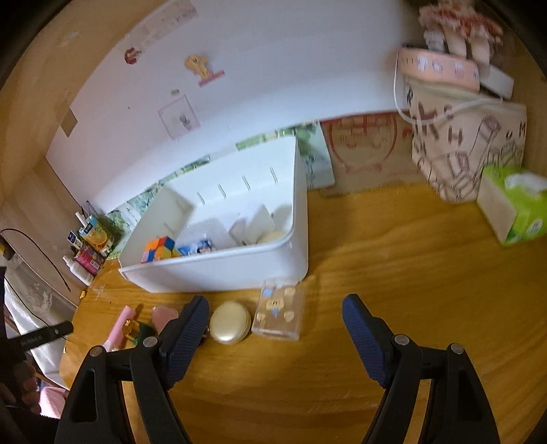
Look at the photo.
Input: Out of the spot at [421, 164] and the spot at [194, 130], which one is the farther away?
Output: The spot at [194, 130].
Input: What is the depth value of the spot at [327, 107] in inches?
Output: 11.3 inches.
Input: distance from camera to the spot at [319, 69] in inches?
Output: 9.4 inches.
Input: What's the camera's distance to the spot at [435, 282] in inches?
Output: 7.0 inches.
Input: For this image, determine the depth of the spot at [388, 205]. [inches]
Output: 10.7 inches.
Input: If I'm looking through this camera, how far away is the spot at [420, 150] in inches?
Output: 10.4 inches.
